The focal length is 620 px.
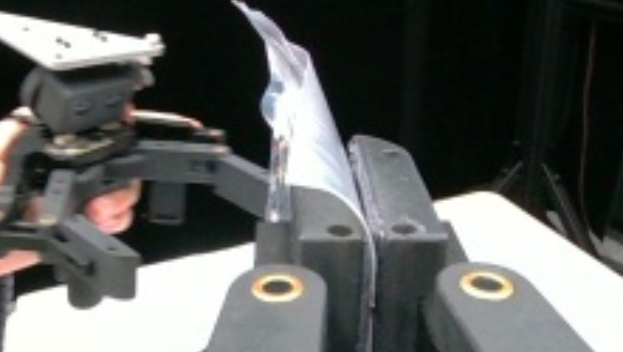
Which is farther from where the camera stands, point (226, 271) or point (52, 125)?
point (226, 271)

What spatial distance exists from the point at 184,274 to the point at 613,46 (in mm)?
1263

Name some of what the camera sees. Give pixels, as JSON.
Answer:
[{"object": "bag", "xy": [300, 122]}]

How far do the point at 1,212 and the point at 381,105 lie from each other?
4.344 ft

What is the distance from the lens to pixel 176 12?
1218 mm

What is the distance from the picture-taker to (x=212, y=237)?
1.496m

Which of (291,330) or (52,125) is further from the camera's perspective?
(52,125)

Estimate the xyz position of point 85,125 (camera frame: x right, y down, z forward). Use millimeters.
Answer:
(-117, -26, 314)

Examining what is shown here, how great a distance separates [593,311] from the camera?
0.576m

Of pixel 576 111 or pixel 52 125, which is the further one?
pixel 576 111

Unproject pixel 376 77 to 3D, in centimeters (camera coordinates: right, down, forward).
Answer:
(15.8, -24.1, 149.1)

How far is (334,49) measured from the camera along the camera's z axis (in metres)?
1.409

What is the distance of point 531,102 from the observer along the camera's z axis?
157.1 centimetres

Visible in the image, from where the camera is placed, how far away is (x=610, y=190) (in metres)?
1.612

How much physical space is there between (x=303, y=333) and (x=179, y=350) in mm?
506

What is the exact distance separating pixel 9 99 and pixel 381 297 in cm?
124.0

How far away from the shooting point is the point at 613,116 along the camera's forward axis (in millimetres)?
1538

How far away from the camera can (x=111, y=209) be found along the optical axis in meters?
0.332
